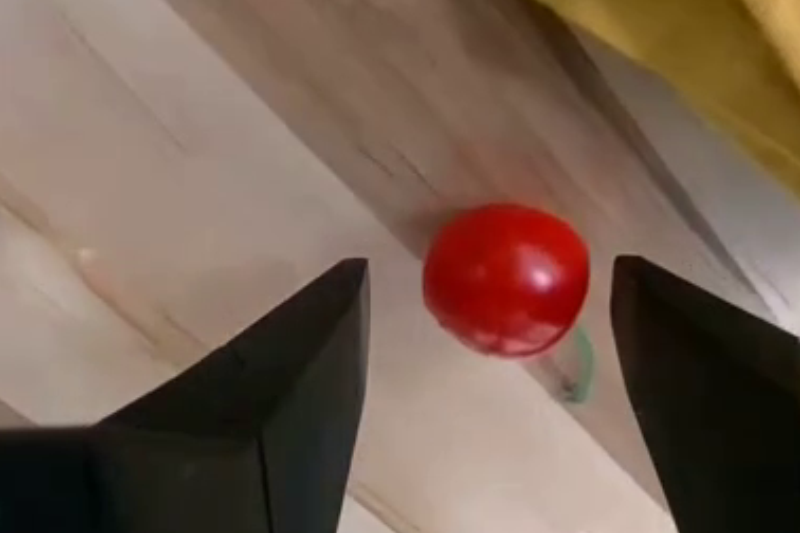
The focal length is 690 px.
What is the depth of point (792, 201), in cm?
11.8
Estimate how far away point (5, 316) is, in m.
0.129
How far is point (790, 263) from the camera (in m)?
0.125
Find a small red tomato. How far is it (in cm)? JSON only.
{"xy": [508, 261], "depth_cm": 10.1}
